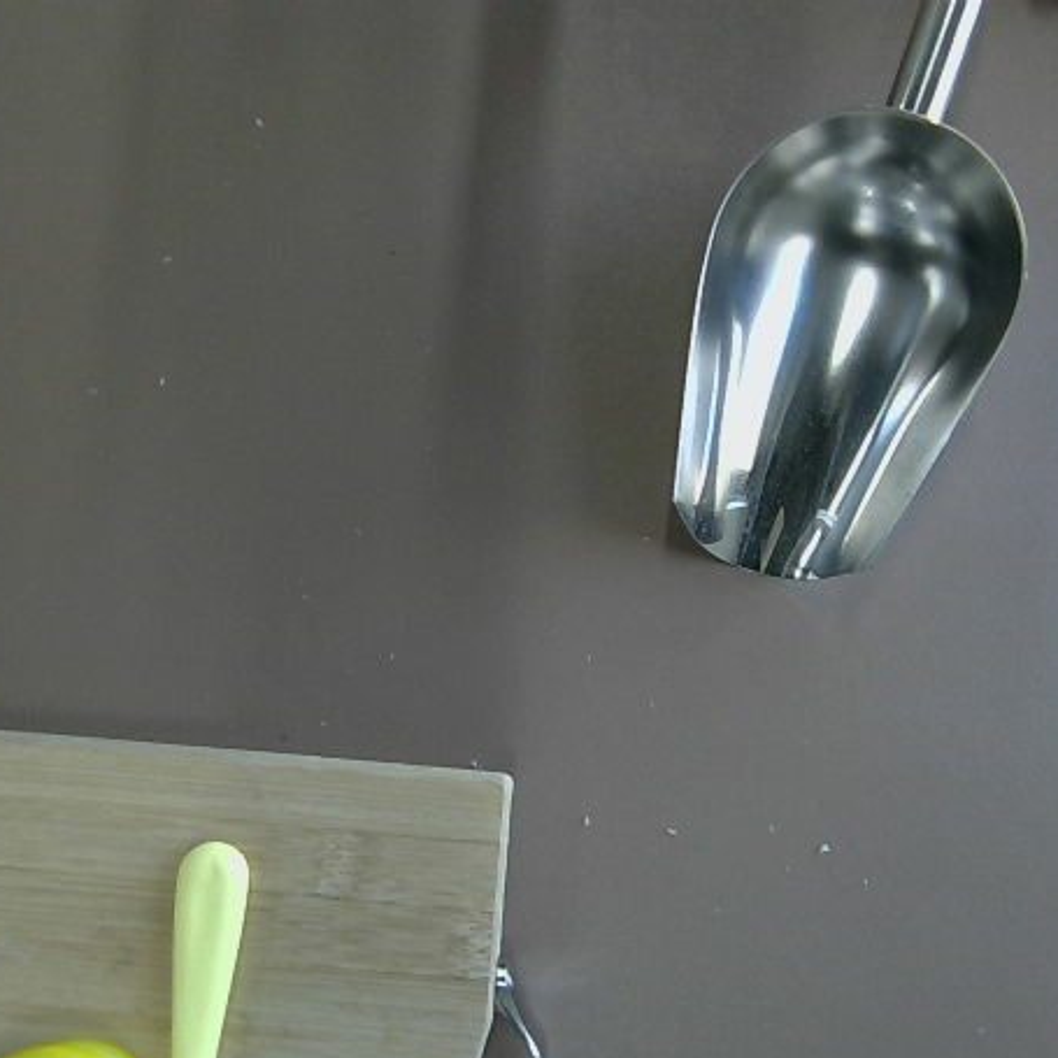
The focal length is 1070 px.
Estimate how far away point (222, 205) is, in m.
0.37
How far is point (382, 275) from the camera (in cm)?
37.0
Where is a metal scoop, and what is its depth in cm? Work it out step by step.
Position in the image: (861, 280)
Edges: (707, 250), (1009, 317)
Size in pixels = sqrt((1009 - 707)^2 + (317 - 250)^2) = 309 px
Real size: about 9.4 cm
Distance from the camera = focal length * real size / size in pixels = 1070 * 9.4 / 309 = 32.6 cm
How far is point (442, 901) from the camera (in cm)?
34.8
